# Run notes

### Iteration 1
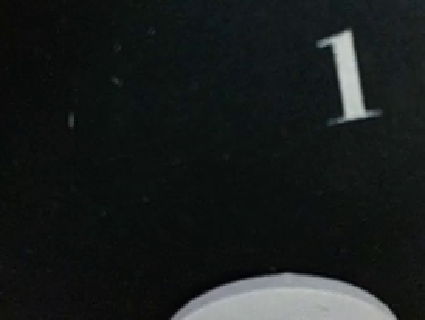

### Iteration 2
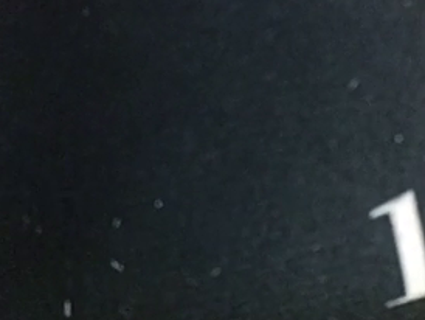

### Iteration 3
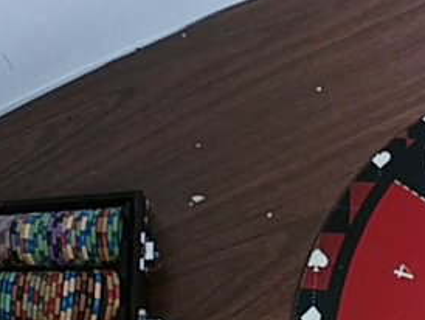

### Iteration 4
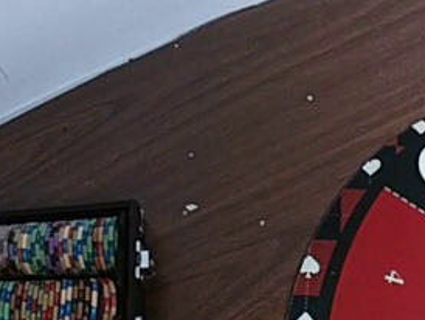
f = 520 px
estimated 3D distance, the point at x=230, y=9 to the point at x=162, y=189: 214 mm
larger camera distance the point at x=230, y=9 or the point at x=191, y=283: The point at x=230, y=9
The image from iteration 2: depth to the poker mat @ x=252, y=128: 77 mm
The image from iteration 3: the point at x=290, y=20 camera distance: 477 mm
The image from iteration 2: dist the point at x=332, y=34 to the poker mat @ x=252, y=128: 18 mm
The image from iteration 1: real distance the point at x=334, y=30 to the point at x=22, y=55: 45 mm
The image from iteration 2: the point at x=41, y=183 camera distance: 86 mm
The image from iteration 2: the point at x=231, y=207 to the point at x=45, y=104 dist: 34 mm
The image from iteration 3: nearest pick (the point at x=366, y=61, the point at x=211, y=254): The point at x=211, y=254
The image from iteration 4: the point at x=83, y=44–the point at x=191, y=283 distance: 248 mm
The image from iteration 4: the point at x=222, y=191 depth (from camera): 395 mm
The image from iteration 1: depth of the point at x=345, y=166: 76 mm
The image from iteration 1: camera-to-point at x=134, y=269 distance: 86 mm
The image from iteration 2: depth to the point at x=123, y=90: 78 mm
